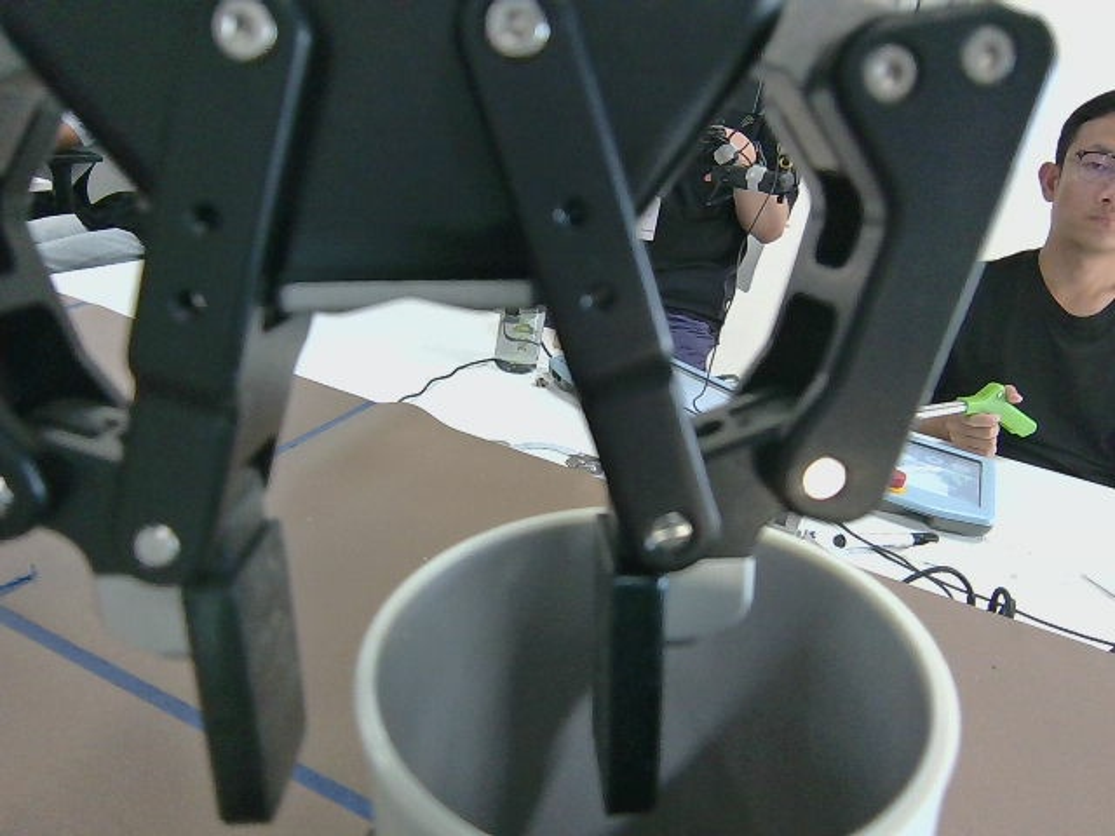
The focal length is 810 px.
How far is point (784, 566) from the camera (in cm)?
14.2
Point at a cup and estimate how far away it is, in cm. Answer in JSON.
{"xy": [810, 713], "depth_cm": 14.2}
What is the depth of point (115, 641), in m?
0.462
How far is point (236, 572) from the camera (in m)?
0.100
